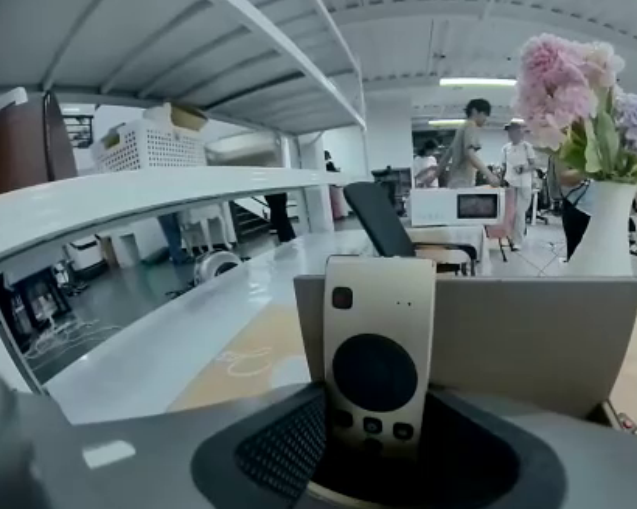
d(the beige remote control near (375, 357), the spot at (221, 290)) (centimetres) = 93.1
the spot at (292, 152) minus the spot at (244, 106) depth (centimetres) = 85.1
distance camera to the beige remote control near (375, 357) (centimetres) = 8.5
